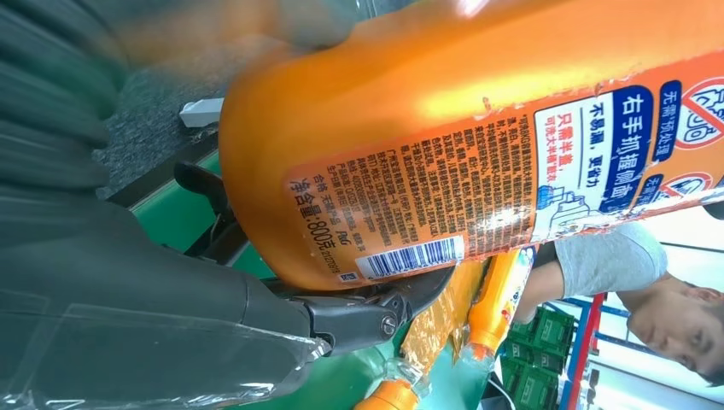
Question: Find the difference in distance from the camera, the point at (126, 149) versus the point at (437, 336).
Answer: Roughly 28.7 centimetres

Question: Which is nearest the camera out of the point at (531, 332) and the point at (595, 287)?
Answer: The point at (595, 287)

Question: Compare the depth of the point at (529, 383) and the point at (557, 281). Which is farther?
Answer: The point at (529, 383)

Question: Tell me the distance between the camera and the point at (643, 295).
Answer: Roughly 80.3 centimetres

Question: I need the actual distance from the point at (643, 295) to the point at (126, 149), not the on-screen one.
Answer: Roughly 122.0 centimetres

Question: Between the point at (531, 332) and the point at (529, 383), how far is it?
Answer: Roughly 36.3 centimetres

